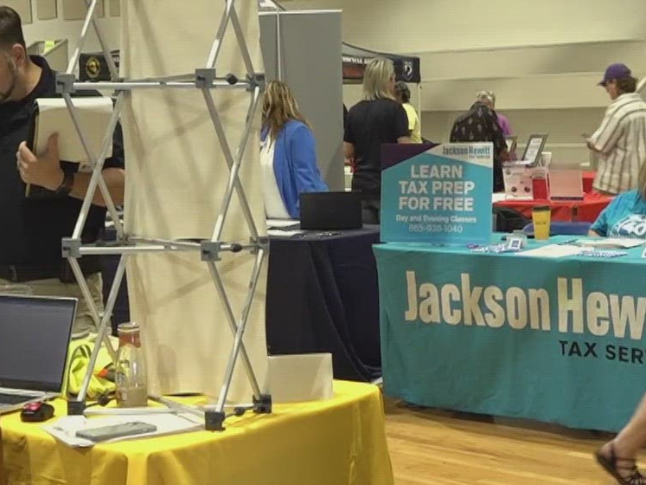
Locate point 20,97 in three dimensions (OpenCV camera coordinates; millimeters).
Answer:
(-699, -335, 2971)

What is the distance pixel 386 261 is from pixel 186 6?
2.79m

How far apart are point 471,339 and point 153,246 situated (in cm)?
270

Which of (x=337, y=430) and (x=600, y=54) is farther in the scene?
(x=600, y=54)

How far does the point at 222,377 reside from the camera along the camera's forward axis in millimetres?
2291

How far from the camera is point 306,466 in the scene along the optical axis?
218 cm

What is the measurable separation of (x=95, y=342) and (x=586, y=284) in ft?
7.81

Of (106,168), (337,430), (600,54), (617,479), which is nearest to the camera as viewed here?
(337,430)

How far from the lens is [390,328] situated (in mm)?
4982

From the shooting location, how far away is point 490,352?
4.65 metres

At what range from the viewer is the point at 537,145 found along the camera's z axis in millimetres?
9308

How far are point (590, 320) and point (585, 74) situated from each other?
9.01 m

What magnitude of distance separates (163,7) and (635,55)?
10951mm

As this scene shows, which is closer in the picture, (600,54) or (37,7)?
(600,54)

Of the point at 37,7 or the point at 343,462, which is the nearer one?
the point at 343,462

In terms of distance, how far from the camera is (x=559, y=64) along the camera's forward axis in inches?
520

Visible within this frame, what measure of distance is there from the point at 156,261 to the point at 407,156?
297 centimetres

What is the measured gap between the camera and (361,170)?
658 centimetres

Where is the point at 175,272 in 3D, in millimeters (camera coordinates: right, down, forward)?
(-263, 54, 2277)

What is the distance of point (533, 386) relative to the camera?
4.52 m

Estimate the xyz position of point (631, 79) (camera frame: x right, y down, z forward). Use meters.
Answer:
(1.75, -0.92, 7.03)

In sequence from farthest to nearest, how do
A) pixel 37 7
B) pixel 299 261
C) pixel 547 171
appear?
1. pixel 37 7
2. pixel 547 171
3. pixel 299 261

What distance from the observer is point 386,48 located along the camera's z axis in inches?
589
